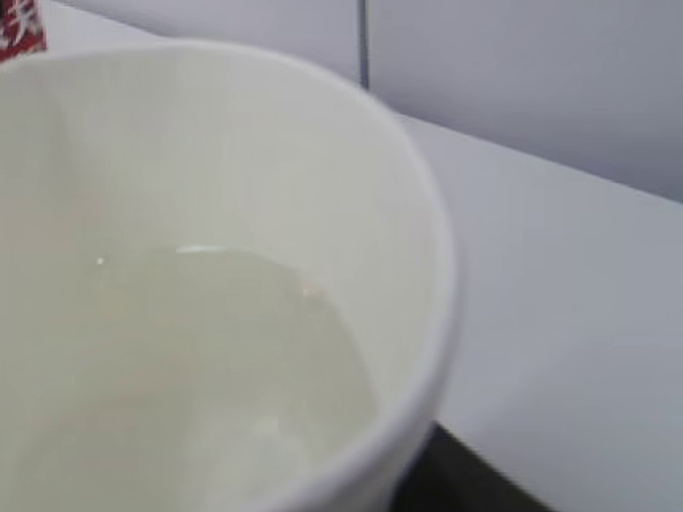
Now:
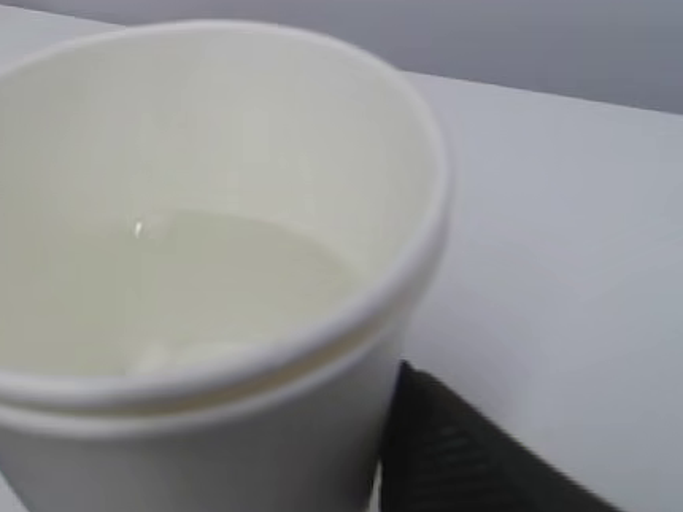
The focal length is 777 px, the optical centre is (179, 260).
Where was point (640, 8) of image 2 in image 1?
out of view
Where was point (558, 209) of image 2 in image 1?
out of view
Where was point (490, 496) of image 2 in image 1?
on the gripper
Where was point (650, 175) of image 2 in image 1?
out of view
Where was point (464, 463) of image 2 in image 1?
on the gripper
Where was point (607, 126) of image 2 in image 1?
out of view
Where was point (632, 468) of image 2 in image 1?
out of view
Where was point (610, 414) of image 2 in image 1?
out of view
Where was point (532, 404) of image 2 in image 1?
out of view
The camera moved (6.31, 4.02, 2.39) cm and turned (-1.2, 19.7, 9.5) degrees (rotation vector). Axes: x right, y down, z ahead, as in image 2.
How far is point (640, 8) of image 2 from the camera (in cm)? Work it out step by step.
Same point in image 1: out of view, so can't triangulate
Depth by eye: about 26.1 cm
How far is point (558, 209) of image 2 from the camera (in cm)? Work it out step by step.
Same point in image 1: out of view, so can't triangulate
Depth by eye: about 21.4 cm
